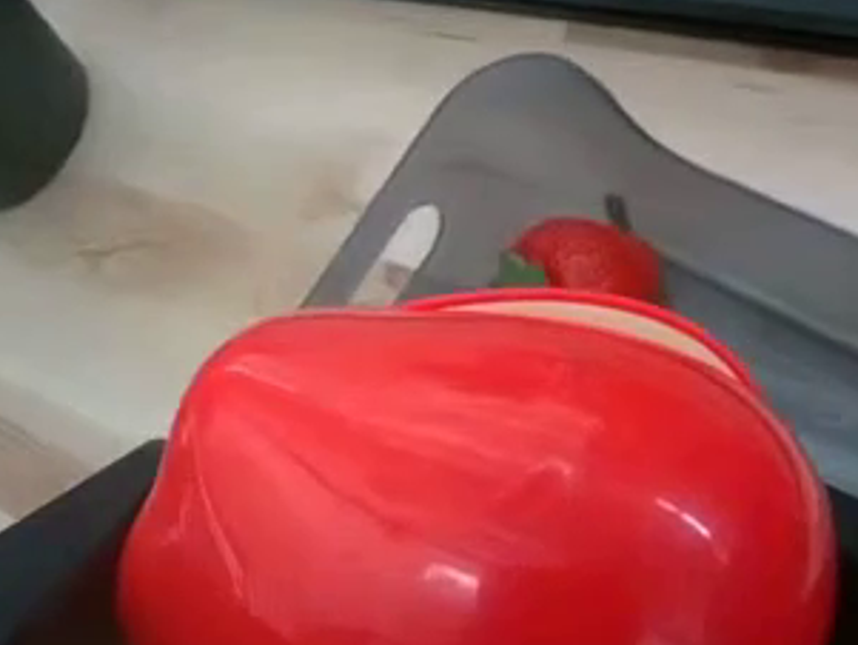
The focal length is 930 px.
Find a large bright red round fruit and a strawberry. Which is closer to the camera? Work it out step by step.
Large bright red round fruit: pixel (483, 549), depth: about 6.6 cm
Strawberry: pixel (585, 258), depth: about 23.7 cm
Depths: 6.6 < 23.7
Closer to the camera: large bright red round fruit
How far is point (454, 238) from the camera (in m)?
0.242
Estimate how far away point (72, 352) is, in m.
0.350
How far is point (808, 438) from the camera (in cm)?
23.6
